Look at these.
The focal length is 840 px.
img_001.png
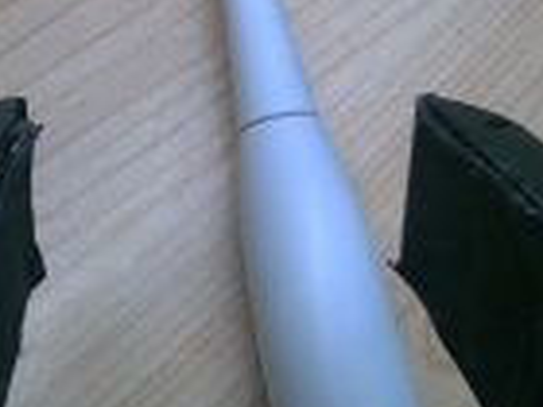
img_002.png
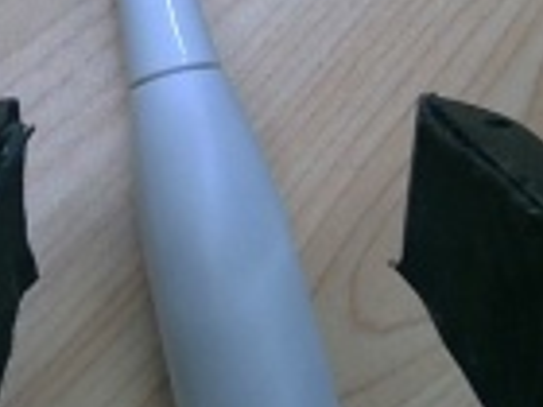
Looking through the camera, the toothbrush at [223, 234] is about 0.133 m away.
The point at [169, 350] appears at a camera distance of 0.136 m.
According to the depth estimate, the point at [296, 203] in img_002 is 0.154 m from the camera.
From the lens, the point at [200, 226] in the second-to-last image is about 0.169 m away.
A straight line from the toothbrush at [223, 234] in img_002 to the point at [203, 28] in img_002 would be 0.036 m long.
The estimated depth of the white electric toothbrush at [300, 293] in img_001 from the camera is 0.151 m.
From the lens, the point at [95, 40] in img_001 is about 0.174 m away.
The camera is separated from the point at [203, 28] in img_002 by 0.143 m.
